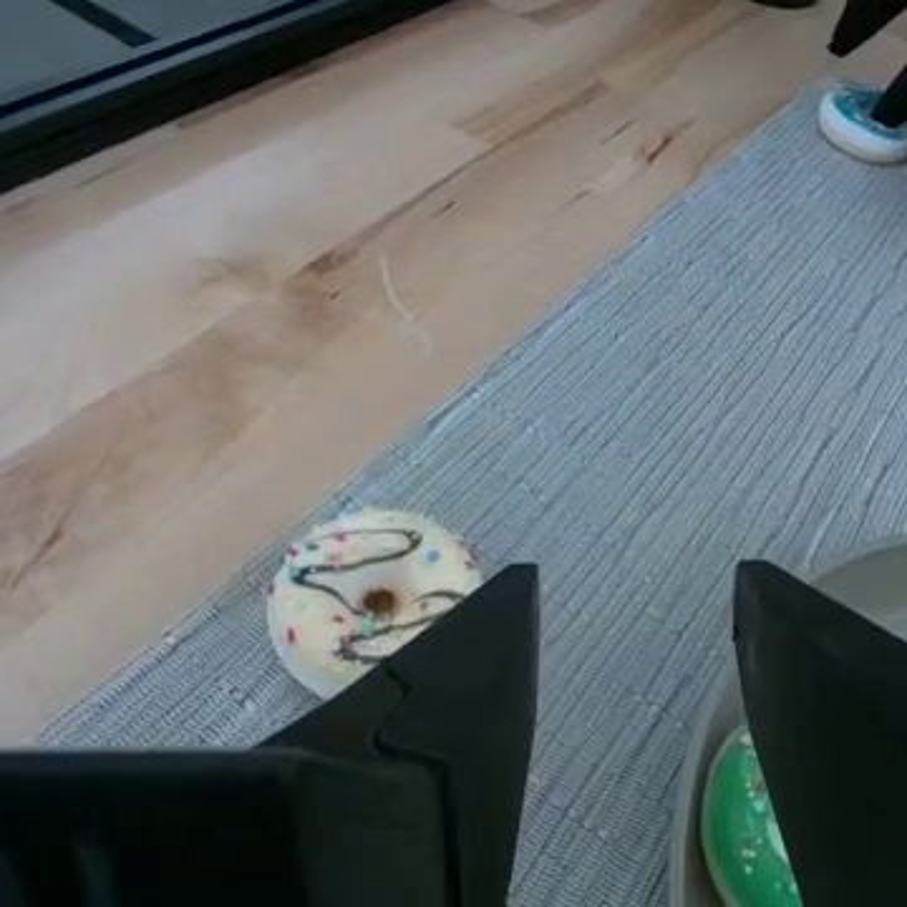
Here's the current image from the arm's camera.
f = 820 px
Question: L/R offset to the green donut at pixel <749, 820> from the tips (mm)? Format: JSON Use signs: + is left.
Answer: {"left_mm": -25}

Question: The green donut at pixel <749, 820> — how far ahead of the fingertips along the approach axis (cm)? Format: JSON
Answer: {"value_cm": 3}

